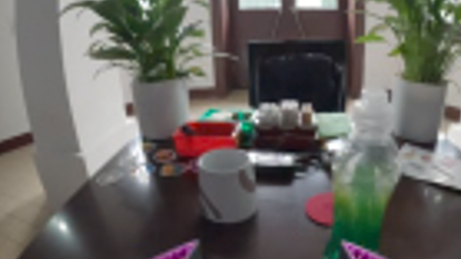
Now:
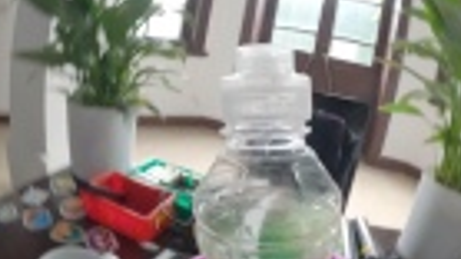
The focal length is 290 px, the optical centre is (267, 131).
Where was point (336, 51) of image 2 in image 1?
[302, 1]
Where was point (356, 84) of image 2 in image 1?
[325, 26]
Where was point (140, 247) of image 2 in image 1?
hidden
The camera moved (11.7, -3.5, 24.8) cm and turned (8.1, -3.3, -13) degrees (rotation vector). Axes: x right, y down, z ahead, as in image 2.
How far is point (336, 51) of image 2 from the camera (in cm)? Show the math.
In image 1: (302, 1)
Lens distortion: too large to triangulate
Depth ≈ 331.7 cm
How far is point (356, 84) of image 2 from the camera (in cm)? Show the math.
In image 1: (325, 26)
Lens distortion: too large to triangulate
Depth ≈ 333.6 cm
